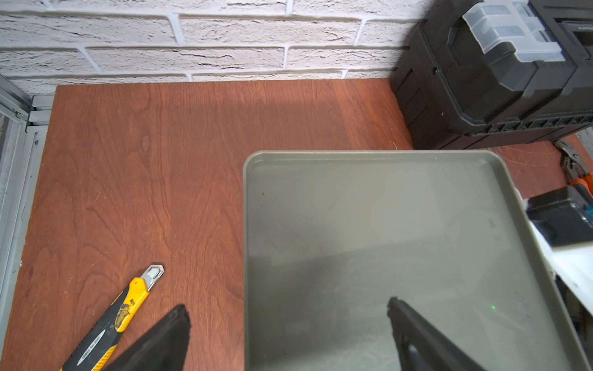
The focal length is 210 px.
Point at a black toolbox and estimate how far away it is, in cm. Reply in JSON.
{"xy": [476, 98], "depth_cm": 30.2}
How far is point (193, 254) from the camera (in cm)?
31.2
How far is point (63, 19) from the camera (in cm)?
29.4
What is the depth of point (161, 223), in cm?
32.0
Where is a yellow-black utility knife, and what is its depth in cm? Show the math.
Position in the image: (91, 354)
Endpoints: (104, 312), (125, 329)
Span in pixels = √((125 - 104)² + (329 - 312)²) = 27 px
Physical span ≈ 3.2 cm
Distance = focal length × physical span / span in pixels = 210 × 3.2 / 27 = 24.9 cm
